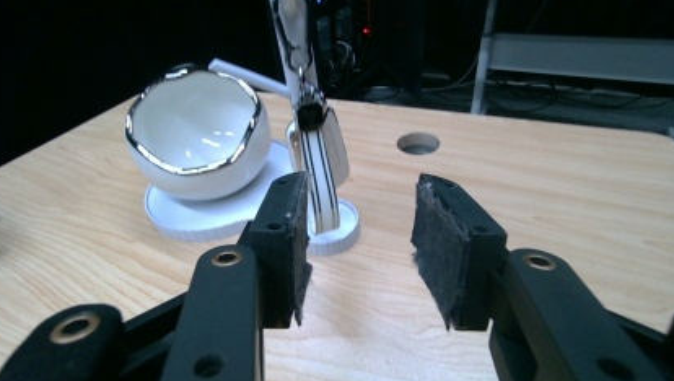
the surface at 318,355 vs the surface at 624,121 farther: the surface at 624,121
the surface at 407,105 vs the surface at 507,49 closest: the surface at 507,49
the surface at 82,183 z distance from camera: 0.4 m
depth at the surface at 557,145: 0.4 m
the surface at 331,57 distance from lens: 1.8 m
the surface at 318,355 ↔ the surface at 331,57 distance: 1.7 m
